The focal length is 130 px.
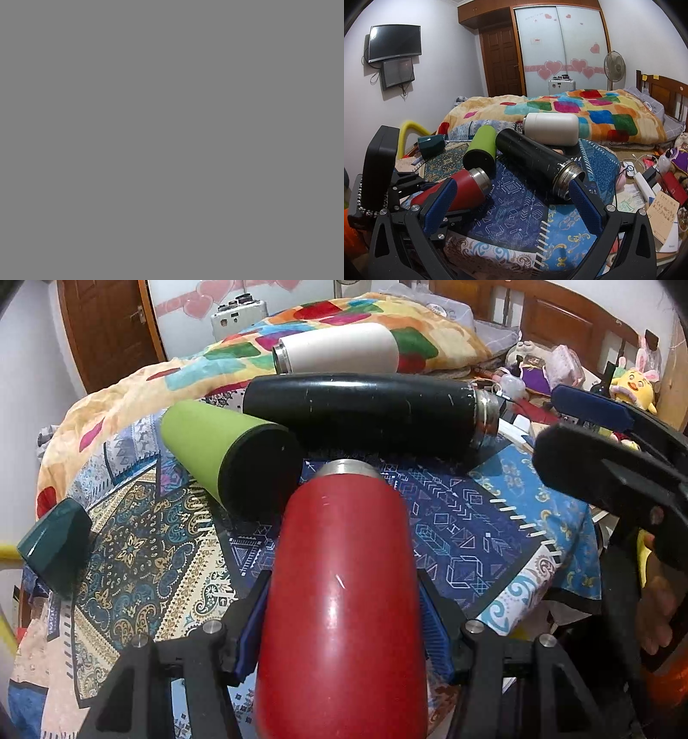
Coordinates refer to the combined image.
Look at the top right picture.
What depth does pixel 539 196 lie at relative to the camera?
203 millimetres

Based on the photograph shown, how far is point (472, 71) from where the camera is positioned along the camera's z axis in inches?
91.32

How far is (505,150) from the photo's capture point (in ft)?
0.906

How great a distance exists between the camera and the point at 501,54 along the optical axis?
2335mm

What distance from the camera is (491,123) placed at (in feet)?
2.000

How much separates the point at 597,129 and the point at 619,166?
274 millimetres

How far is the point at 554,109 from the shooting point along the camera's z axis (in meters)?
0.701

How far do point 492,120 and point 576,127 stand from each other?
1.412 ft

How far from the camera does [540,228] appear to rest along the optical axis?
151 mm

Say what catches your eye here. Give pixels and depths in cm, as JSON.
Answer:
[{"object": "red cup", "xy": [464, 189], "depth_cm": 16.4}, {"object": "colourful blanket", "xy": [580, 107], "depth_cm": 70.7}]

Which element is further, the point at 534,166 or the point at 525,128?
the point at 525,128

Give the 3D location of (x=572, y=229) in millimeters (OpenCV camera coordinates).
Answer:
(81, 116, 137)

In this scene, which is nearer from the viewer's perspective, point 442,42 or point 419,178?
point 419,178

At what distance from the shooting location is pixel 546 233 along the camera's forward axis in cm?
14.1

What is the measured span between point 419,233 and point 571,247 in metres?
0.161

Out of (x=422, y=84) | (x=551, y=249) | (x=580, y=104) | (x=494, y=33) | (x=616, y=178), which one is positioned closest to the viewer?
(x=551, y=249)

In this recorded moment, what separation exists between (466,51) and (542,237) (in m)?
2.777

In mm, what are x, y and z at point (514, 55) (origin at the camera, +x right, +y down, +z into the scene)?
(40, -1772, 2286)
